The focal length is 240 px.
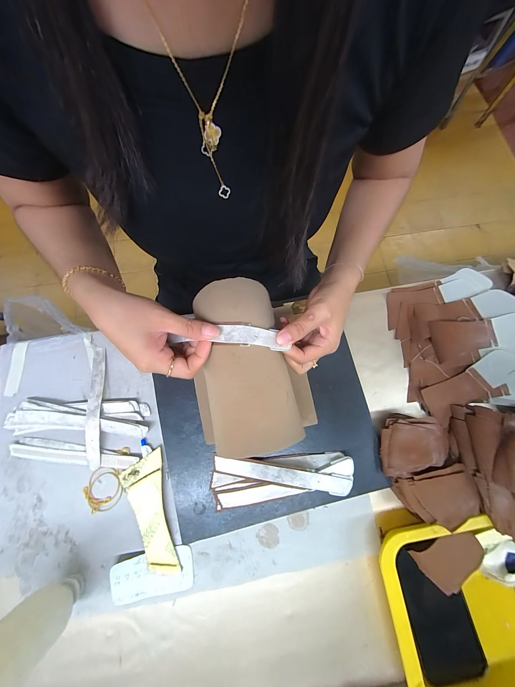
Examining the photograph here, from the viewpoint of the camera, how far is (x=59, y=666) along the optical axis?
11.65 inches

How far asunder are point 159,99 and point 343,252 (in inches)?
9.20

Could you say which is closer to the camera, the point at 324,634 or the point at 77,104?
the point at 77,104

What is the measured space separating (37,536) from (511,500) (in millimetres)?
626

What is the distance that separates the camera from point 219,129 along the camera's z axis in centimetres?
17.2

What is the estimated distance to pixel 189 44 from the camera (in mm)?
139

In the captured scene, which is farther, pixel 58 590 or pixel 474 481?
pixel 474 481

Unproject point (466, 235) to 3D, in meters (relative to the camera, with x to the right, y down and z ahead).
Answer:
(1.112, -0.572, 1.252)

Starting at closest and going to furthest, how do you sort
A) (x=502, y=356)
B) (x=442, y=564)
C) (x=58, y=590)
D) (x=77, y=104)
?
(x=77, y=104)
(x=58, y=590)
(x=442, y=564)
(x=502, y=356)

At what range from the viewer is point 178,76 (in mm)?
147

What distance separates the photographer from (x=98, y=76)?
0.134m

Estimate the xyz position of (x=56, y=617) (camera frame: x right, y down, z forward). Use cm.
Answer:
(-22.1, 30.0, 25.9)

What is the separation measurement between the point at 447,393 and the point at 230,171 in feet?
1.389

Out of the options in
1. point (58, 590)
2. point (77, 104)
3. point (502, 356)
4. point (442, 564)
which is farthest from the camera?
point (502, 356)

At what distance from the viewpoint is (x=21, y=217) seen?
0.277 m

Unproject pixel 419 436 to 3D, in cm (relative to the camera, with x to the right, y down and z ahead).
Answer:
(22.4, 12.8, 32.5)

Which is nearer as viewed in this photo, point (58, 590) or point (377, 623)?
point (58, 590)

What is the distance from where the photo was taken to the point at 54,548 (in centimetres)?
32.5

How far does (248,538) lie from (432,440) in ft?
0.951

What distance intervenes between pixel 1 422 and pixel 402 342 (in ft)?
2.085

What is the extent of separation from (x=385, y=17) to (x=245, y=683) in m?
0.653

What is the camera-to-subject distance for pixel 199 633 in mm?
308

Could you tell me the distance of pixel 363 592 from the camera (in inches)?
12.67
